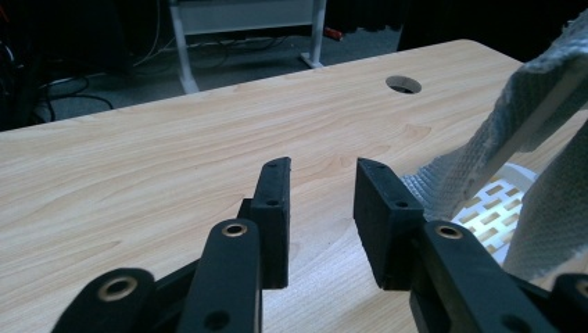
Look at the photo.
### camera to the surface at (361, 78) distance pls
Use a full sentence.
The camera is separated from the surface at (361, 78) by 0.421 m.

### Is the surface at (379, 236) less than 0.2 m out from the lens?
yes

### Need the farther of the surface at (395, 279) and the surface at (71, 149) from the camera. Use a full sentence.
Of the surface at (395, 279) and the surface at (71, 149), the more remote from the camera is the surface at (71, 149).

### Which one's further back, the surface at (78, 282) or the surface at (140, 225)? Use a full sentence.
Between the surface at (78, 282) and the surface at (140, 225), the more distant from the lens is the surface at (140, 225).

